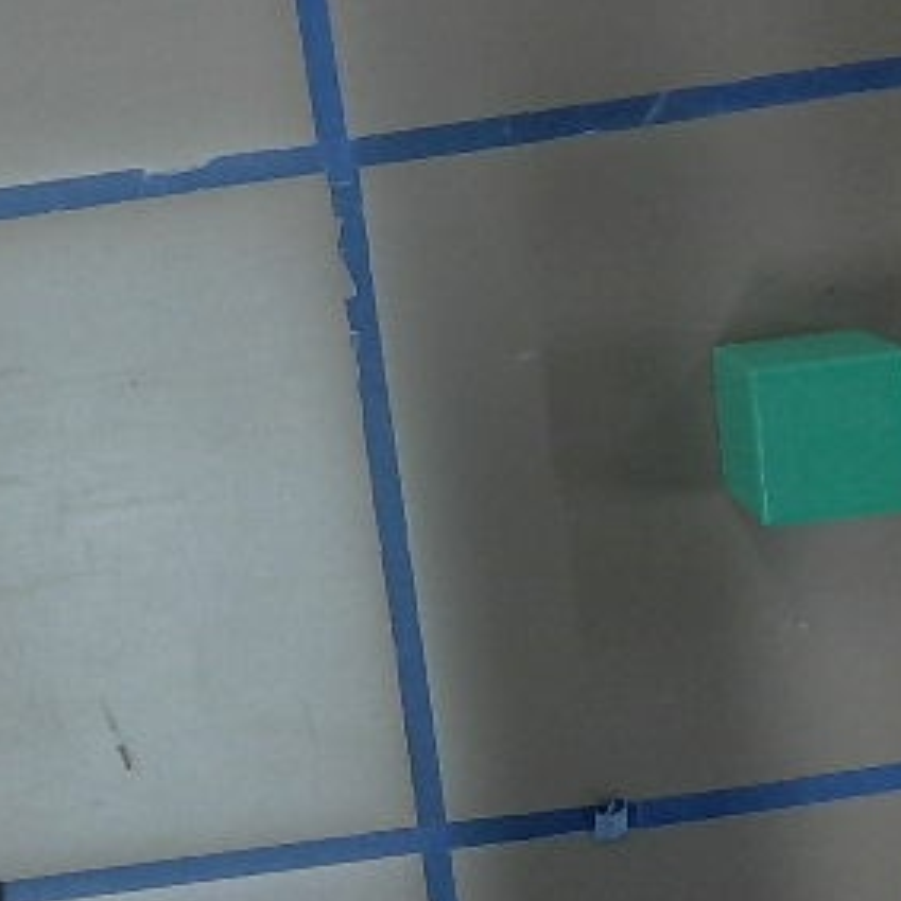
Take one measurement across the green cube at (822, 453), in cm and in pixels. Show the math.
True size ≈ 5.7 cm
Endpoints: (811, 337), (829, 520)
Apparent size = √((829 - 811)² + (520 - 337)²) = 184 px
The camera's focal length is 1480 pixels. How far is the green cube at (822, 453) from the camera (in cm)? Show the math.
Distance from the camera = focal length · true size / apparent size = 1480 · 5.7 / 184 = 45.8 cm
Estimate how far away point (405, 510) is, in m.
0.496
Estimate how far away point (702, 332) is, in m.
0.486
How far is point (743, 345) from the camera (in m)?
0.485
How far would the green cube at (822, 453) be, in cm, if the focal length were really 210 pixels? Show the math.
Distance from the camera = focal length · true size / apparent size = 210 · 5.7 / 184 = 6.5 cm
